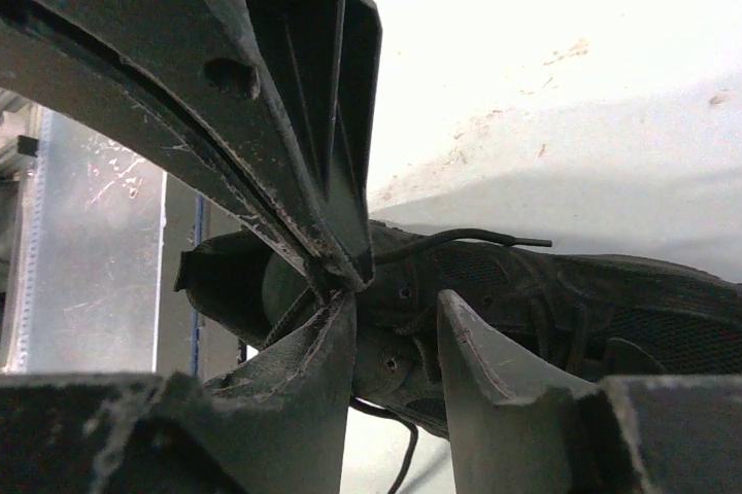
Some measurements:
The left/right gap between the gripper fingers and the black shoe located at column 612, row 314 measures 7.3 centimeters right.
